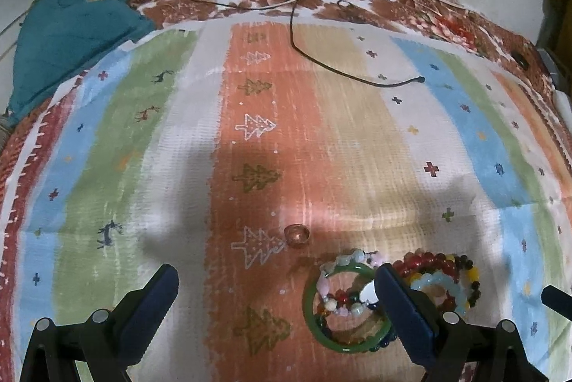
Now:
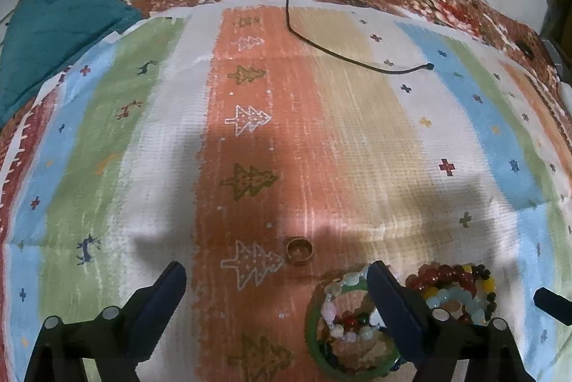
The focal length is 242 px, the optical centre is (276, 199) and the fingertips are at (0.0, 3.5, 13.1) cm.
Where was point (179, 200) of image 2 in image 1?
[196, 192]
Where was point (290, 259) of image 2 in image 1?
[290, 242]
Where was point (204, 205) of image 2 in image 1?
[218, 196]
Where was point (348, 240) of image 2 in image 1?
[341, 229]
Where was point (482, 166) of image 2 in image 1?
[466, 169]
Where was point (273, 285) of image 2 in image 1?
[275, 264]
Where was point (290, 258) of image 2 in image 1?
[290, 242]
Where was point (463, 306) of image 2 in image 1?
[447, 291]
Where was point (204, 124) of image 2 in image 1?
[217, 129]
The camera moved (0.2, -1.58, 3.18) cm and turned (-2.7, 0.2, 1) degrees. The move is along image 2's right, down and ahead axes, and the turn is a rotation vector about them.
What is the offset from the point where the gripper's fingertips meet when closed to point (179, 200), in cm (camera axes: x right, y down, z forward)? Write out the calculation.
In image 1: (196, 192)
Lens distortion: small
Corrected for the turn = (196, 192) rotated by (2.7, -0.2, -1) degrees = (195, 182)
Parallax in y = 182 − 200 = -18 px
Pixels from centre = 182 − 199 = -17 px
Depth = (focal length × move down − pixels from centre × move ahead) ÷ parallax = (242 × (-1.58) − (-17) × 3.18) ÷ (-18) = (-382.36 − (-54.06)) ÷ (-18) = -328.3 ÷ (-18) = 18.2 cm
Right of the camera ≈ -7.7 cm
Down from the camera ≈ 0.1 cm
Offset = (right, down, depth) − fingertips = (-7.7, 0.1, 18.2) − (0.0, 3.5, 13.1) = (-7.7, -3.4, 5.1) cm
Between the fingers? no
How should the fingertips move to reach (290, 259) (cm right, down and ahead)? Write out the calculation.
In image 1: (290, 242)
Lens distortion: small
Corrected for the turn = (290, 242) rotated by (2.7, -0.2, -1) degrees = (290, 230)
Parallax in y = 230 − 259 = -29 px
Pixels from centre = 230 − 199 = 31 px
Depth = (focal length × move down − pixels from centre × move ahead) ÷ parallax = (242 × (-1.58) − 31 × 3.18) ÷ (-29) = (-382.36 − 98.58) ÷ (-29) = -480.94 ÷ (-29) = 16.6 cm
Right of the camera = (x − centre x) × depth ÷ focal length = (290 − 276) × 16.6 ÷ 242 = 1.0 cm
Down from the camera = (y − centre y) × depth ÷ focal length = (259 − 199) × 16.6 ÷ 242 = 4.1 cm
Offset = (right, down, depth) − fingertips = (1.0, 4.1, 16.6) − (0.0, 3.5, 13.1) = (1.0, 0.6, 3.5) cm
Between the fingers? no
